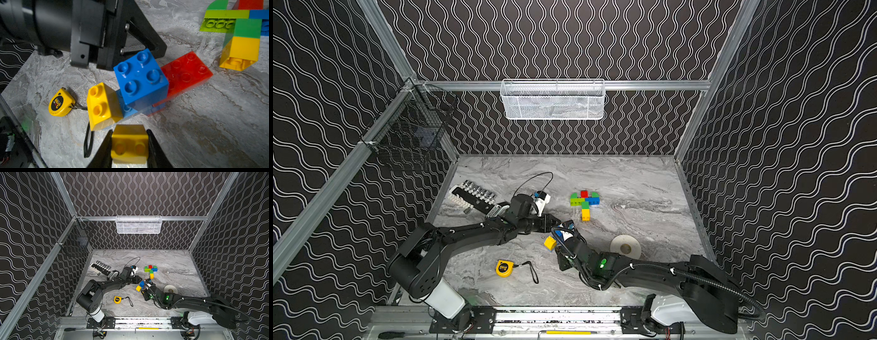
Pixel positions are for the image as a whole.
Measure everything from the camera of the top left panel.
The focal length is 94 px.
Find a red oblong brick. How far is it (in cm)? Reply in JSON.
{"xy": [186, 73], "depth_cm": 9.6}
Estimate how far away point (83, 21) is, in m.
0.074
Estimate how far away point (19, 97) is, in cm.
32.1
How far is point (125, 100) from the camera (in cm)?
7.0
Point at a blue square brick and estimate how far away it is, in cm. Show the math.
Location: (140, 77)
Endpoints: (121, 93), (161, 70)
Apparent size = sqrt((161 - 121)**2 + (93 - 70)**2) = 46 px
Physical size ~ 3.4 cm
Distance from the camera = focal length * physical size / apparent size = 94 * 3.4 / 46 = 6.9 cm
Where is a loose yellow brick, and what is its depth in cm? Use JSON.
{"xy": [129, 147], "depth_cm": 7.9}
